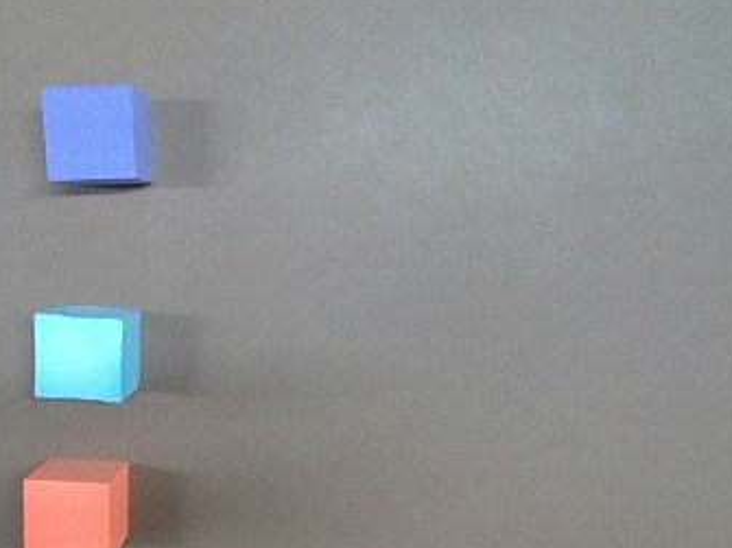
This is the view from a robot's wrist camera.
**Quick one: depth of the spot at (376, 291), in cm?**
63.1 cm

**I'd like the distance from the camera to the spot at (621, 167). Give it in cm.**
63.2 cm

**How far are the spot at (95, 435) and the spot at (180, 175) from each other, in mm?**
209 mm

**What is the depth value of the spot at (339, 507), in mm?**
641 mm

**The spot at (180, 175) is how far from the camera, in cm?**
61.8 cm

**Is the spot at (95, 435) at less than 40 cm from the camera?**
no

